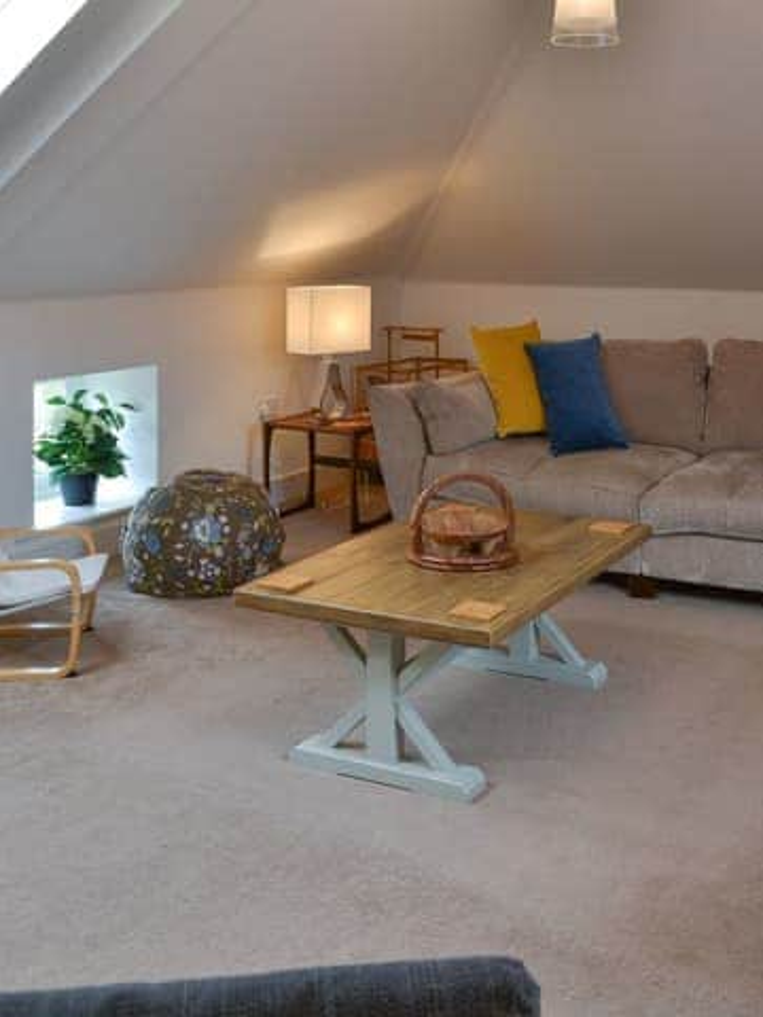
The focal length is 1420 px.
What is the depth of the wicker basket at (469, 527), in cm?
385.7
